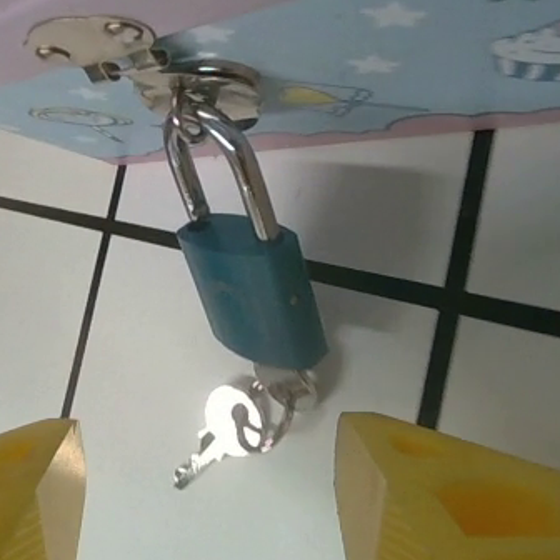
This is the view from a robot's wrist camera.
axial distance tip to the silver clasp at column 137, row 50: 21 millimeters
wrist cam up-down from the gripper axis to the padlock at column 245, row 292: 11 millimeters up
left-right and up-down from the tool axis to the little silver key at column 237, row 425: 7 millimeters to the right, then 30 millimeters down
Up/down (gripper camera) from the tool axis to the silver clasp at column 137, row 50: up
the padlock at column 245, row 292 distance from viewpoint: 109 millimeters
